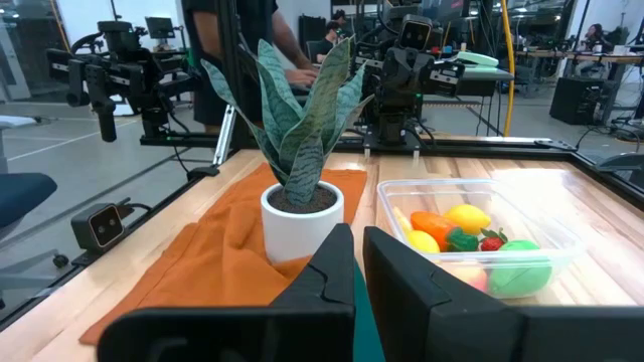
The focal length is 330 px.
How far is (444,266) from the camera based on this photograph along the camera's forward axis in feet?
0.932

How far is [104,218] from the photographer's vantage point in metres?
0.412

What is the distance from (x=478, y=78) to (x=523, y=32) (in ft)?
14.275

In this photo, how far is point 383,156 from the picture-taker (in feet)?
2.385

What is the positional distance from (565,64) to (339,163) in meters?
5.005

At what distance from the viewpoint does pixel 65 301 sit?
0.332 m

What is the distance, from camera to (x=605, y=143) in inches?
124.57

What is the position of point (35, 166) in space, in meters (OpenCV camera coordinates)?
(-2.421, -0.152, 2.777)

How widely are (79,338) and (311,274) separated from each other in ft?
1.067

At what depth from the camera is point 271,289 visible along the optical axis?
32.9cm

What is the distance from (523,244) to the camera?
32.0 cm

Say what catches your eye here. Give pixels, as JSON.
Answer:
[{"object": "person", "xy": [261, 30]}]

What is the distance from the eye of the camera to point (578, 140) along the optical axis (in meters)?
3.193

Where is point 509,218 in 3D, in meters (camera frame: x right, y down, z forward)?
(0.235, 0.043, 0.404)

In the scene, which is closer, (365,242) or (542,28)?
(365,242)

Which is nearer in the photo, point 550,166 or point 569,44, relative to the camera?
point 550,166

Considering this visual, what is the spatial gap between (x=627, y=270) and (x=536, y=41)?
5006mm

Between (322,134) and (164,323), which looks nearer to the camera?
(164,323)
